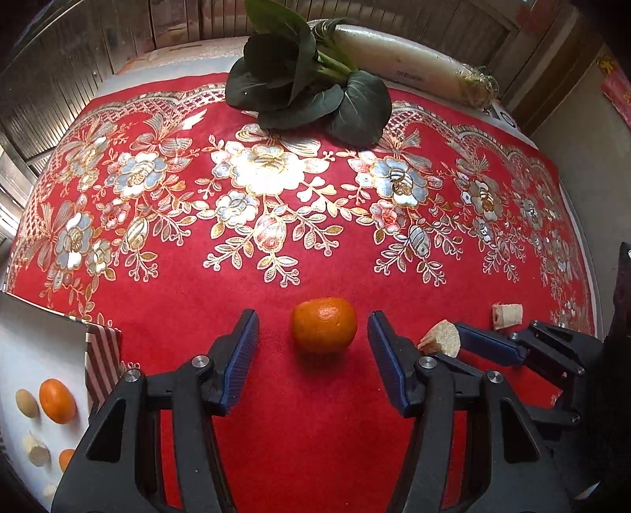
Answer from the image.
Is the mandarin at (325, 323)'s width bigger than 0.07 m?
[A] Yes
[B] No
B
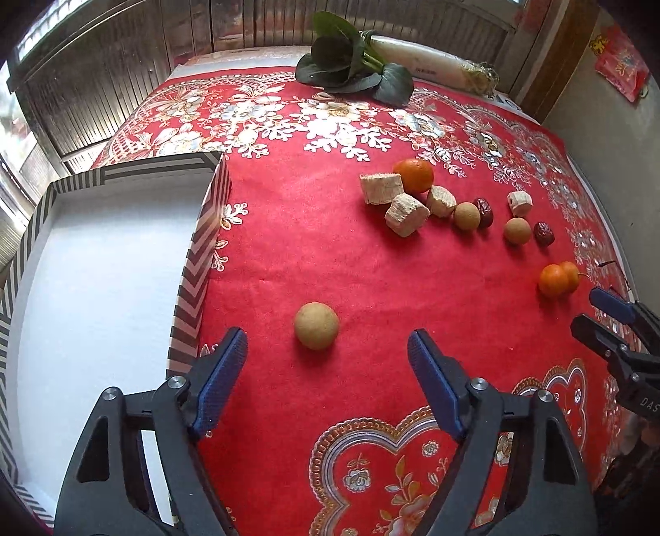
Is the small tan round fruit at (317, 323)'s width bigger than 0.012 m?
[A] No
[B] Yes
B
